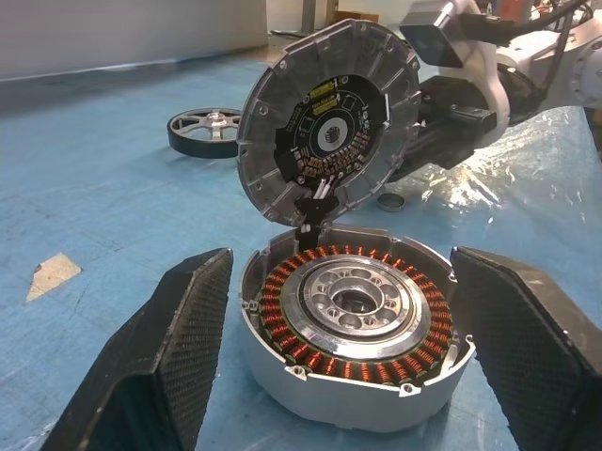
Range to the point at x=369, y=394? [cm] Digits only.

11.2

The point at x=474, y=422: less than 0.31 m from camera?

Yes

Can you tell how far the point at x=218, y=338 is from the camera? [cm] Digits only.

9.3

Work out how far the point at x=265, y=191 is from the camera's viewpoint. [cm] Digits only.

15.6

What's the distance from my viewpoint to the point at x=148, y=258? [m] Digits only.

0.212

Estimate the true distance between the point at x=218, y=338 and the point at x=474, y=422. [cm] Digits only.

11.4

